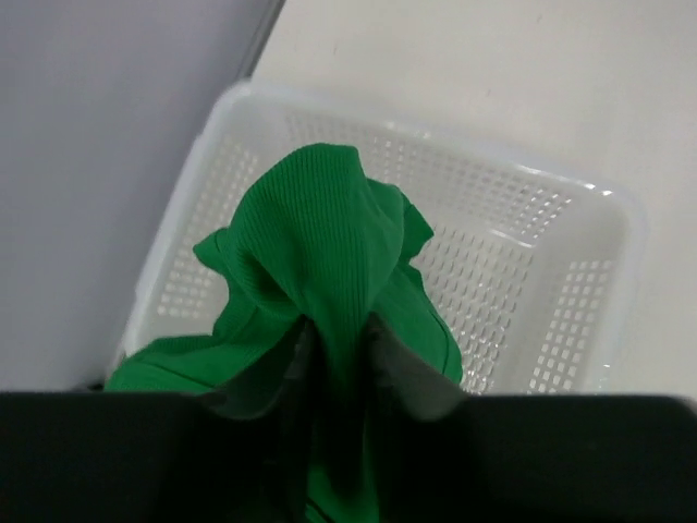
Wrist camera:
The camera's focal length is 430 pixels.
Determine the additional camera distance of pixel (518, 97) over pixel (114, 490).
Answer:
395 mm
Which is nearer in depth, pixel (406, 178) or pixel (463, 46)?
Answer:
pixel (406, 178)
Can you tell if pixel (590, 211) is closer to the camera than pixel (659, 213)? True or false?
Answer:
true
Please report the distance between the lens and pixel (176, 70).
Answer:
427 mm
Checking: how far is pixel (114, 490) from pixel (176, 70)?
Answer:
478 mm
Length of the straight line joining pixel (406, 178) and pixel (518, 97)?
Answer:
156 mm
